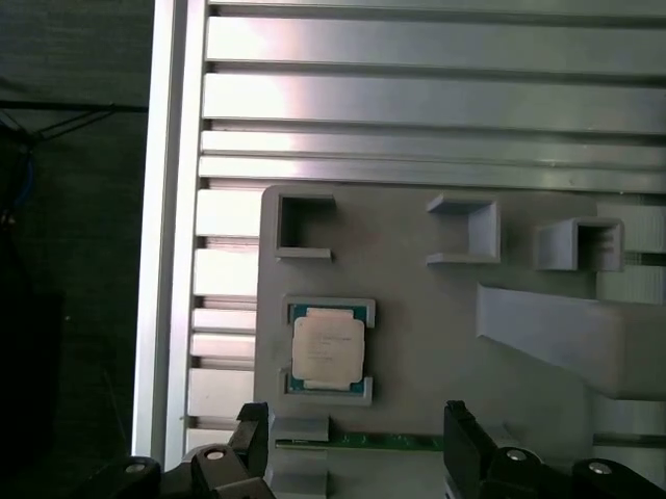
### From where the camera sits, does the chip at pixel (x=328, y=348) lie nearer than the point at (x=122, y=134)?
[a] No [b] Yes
b

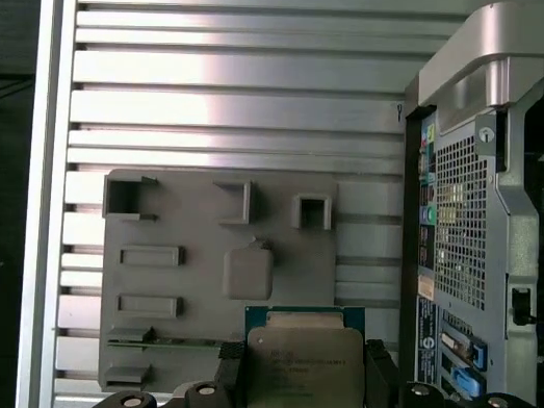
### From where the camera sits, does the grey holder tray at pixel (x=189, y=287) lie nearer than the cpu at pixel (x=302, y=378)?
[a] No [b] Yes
a

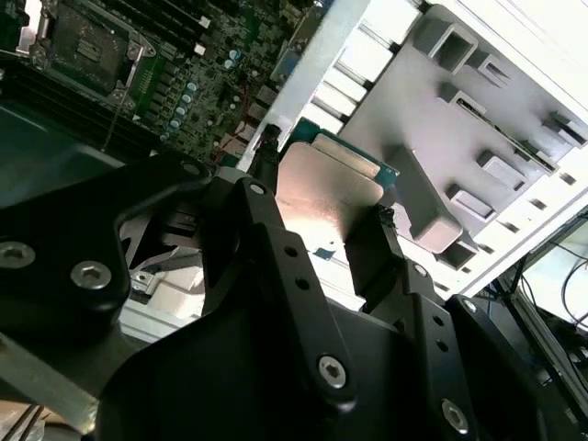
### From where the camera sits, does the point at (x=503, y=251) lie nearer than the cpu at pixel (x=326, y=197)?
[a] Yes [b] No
b

